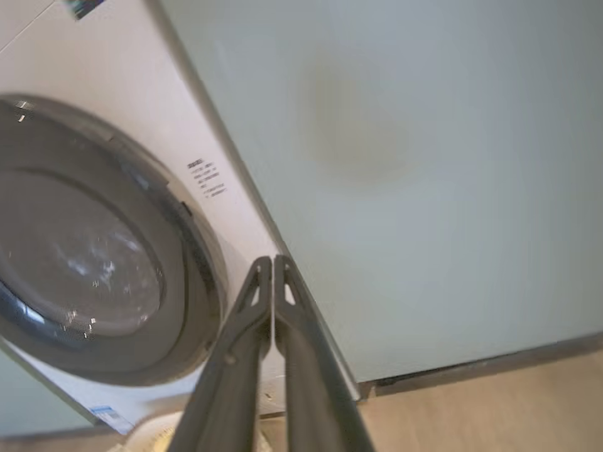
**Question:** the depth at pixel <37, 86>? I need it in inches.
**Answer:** 11

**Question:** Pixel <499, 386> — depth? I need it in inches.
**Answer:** 21

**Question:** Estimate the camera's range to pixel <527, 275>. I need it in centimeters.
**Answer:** 41

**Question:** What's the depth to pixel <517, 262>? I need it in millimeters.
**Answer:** 402

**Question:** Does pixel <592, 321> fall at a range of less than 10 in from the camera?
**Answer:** No.

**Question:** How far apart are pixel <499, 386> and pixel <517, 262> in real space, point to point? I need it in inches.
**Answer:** 11

